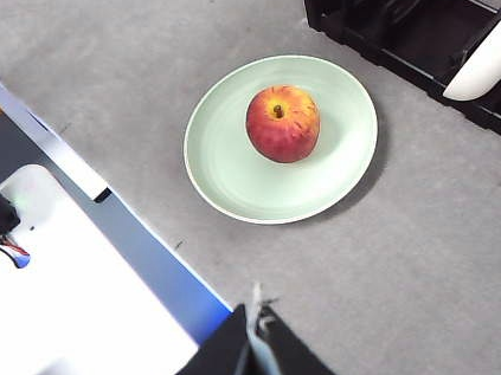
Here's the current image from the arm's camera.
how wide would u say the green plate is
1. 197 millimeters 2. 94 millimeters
1.
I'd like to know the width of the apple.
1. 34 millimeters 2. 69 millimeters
2.
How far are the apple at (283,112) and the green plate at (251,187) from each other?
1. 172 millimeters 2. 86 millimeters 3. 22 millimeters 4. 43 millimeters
2.
